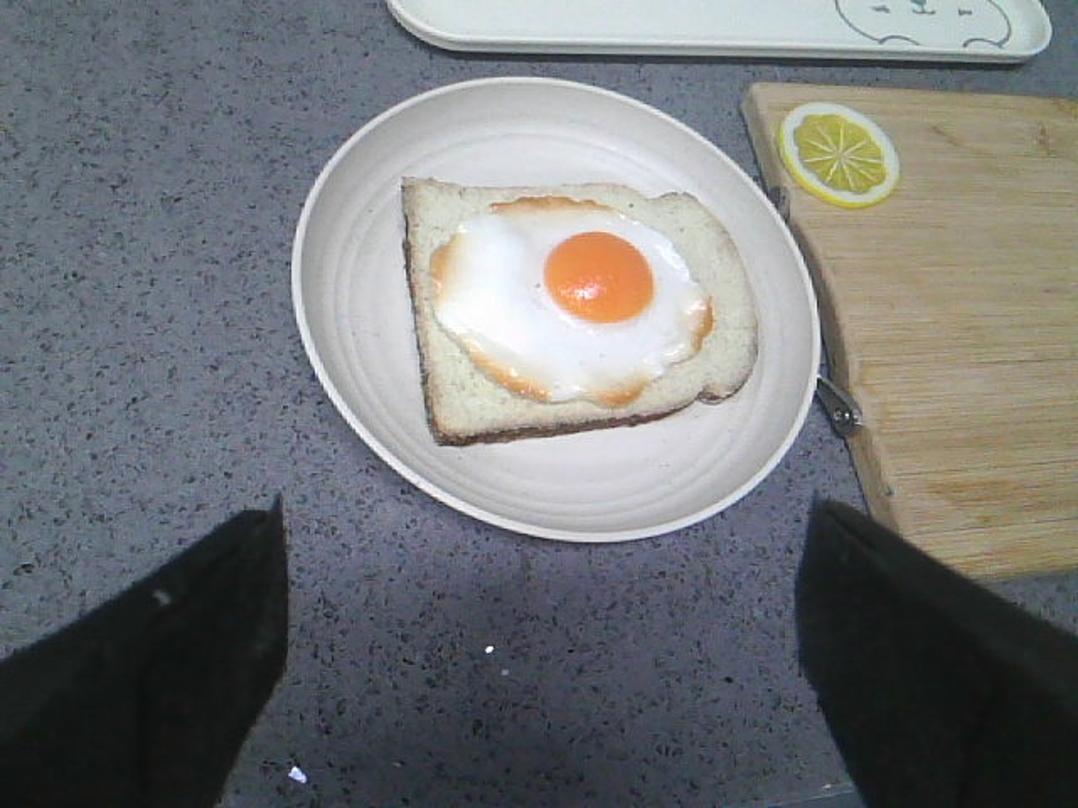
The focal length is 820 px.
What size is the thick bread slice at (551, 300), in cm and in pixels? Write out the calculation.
Actual size: about 13.5 cm
Edges: (415, 313), (749, 283)
Apparent size = sqrt((749 - 415)^2 + (313 - 283)^2) = 335 px
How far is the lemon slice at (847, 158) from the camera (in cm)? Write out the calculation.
Actual size: about 6.0 cm
Edges: (780, 125), (895, 182)
Apparent size = sqrt((895 - 780)^2 + (182 - 125)^2) = 128 px
Depth = focal length * actual size / apparent size = 820 * 6.0 / 128 = 38.4 cm
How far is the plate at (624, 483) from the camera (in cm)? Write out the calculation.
Actual size: about 19.6 cm
Edges: (303, 208), (806, 409)
Apparent size = sqrt((806 - 303)^2 + (409 - 208)^2) = 542 px
Depth = focal length * actual size / apparent size = 820 * 19.6 / 542 = 29.7 cm
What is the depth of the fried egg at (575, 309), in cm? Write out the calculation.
Actual size: about 9.0 cm
Edges: (497, 205), (639, 393)
Apparent size = sqrt((639 - 497)^2 + (393 - 205)^2) = 236 px
Depth = focal length * actual size / apparent size = 820 * 9.0 / 236 = 31.3 cm
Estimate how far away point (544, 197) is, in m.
0.325
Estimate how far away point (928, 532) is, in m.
0.306
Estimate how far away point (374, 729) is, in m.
0.249
